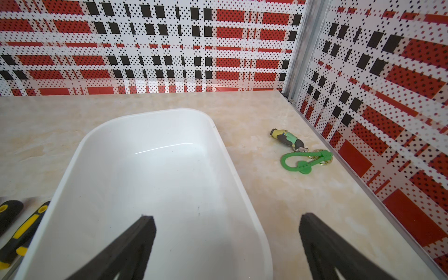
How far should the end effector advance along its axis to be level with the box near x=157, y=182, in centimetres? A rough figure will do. Roughly 12 centimetres.
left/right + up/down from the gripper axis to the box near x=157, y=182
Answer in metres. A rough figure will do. Left by 0.10 metres, down by 0.07 metres.
